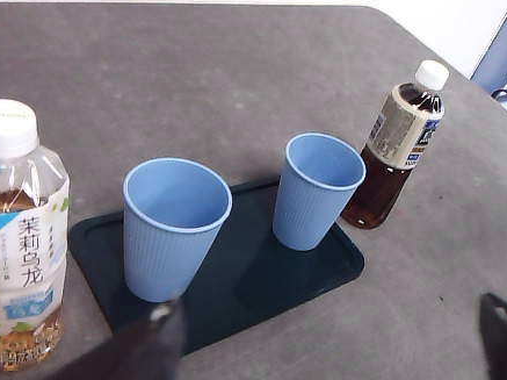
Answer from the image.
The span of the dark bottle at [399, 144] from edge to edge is 0.06 m.
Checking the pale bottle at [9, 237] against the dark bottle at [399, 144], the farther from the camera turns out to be the dark bottle.
